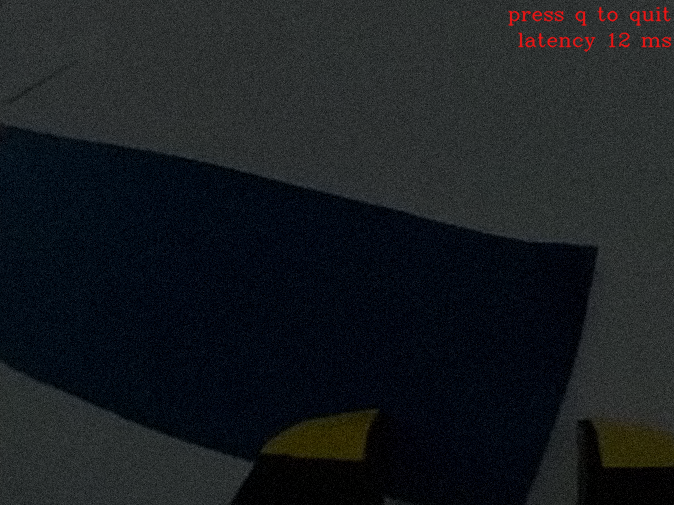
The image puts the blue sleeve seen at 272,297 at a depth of 17.0 cm.
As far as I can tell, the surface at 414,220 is 16.6 cm from the camera.
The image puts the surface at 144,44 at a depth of 34.1 cm.
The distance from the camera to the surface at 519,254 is 14.6 cm.
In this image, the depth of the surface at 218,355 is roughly 16.6 cm.
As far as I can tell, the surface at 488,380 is 13.0 cm from the camera.
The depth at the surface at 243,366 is 16.0 cm.
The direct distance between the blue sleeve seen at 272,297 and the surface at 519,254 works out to 8.7 cm.
